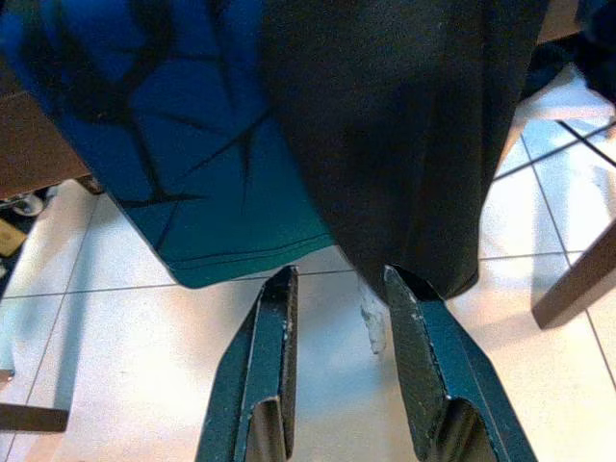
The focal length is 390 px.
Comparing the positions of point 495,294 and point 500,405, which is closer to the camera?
point 500,405

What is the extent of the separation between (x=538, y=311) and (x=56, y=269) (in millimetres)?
1101

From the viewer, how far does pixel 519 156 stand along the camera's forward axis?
3.003 ft

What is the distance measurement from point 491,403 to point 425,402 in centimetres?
1.3

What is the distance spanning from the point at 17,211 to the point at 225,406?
129.6 cm

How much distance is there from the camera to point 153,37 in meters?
0.109

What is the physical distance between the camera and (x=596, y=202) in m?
0.817

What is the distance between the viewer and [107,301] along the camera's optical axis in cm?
92.3

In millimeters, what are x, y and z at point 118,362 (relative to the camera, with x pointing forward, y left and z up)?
(840, 407, -291)

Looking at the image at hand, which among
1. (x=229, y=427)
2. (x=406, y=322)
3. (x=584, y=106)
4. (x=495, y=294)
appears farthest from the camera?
(x=495, y=294)

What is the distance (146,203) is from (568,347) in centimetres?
78.8

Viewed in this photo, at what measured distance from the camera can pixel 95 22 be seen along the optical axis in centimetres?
10.2

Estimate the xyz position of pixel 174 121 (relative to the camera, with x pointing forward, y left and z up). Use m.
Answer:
(0.132, 0.045, 0.036)

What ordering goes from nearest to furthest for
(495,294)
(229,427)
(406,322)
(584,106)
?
(229,427) < (406,322) < (584,106) < (495,294)

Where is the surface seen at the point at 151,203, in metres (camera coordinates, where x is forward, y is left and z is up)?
(0.158, 0.063, 0.010)

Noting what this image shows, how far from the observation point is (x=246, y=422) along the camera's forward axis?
0.064 meters

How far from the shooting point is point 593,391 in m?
0.657

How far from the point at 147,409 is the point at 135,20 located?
84.0 cm

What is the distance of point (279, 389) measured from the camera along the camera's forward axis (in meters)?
0.069

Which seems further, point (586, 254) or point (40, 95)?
point (586, 254)

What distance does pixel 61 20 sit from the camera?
3.97 inches

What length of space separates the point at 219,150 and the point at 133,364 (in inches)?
32.66
